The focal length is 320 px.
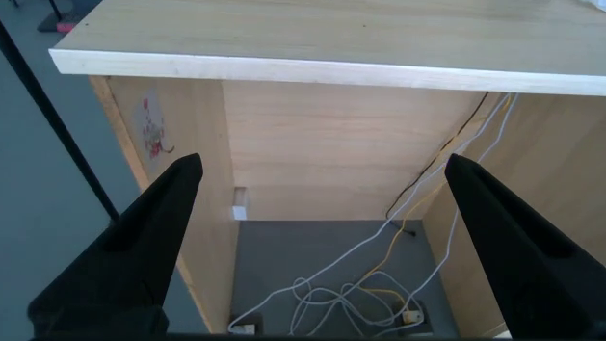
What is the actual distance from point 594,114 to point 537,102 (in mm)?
134

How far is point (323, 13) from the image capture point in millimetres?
327

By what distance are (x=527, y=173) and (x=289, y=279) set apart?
0.751 meters

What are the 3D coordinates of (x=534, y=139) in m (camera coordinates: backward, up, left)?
(-0.756, 0.073, -0.541)

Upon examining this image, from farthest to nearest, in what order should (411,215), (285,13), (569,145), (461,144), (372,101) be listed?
(411,215) > (461,144) > (372,101) > (569,145) > (285,13)

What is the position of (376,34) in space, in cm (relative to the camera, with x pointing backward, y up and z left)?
(-30.0, 12.6, -6.7)

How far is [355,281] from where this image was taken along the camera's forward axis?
1088mm

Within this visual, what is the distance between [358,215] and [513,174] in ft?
1.768

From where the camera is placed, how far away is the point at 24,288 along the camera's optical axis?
1042mm

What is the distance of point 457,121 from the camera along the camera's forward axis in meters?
0.907

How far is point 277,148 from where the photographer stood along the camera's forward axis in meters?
0.948

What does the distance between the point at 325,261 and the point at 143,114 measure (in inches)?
34.74

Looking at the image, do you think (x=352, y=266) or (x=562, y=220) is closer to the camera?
(x=562, y=220)

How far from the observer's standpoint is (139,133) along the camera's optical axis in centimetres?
36.9

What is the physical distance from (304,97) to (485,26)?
1.727ft

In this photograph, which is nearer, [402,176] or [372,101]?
[372,101]

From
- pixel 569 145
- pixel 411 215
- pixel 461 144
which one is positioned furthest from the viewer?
pixel 411 215

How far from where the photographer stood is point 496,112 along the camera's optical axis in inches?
33.43

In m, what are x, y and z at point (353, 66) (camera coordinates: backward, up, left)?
(-0.273, 0.087, -0.042)

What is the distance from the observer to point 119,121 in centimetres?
33.7

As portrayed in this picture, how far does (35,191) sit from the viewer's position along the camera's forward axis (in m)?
1.259

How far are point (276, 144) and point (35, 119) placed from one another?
1.278 metres

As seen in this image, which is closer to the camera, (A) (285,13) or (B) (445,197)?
(A) (285,13)
